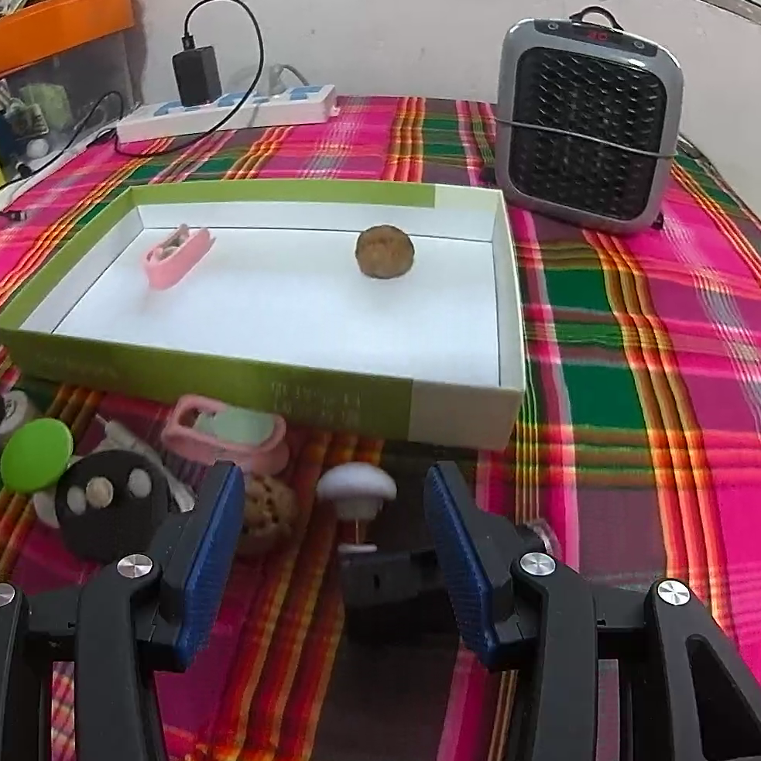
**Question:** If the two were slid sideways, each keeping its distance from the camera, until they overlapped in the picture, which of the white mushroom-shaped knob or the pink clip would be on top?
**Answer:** the white mushroom-shaped knob

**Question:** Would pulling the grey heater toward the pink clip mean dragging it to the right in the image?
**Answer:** no

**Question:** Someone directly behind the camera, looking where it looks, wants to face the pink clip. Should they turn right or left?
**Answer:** left

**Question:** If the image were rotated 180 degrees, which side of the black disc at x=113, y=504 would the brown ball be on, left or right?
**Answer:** left

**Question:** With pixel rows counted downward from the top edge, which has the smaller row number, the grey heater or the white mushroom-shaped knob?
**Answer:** the grey heater

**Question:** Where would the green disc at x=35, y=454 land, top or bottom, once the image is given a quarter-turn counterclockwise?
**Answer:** bottom

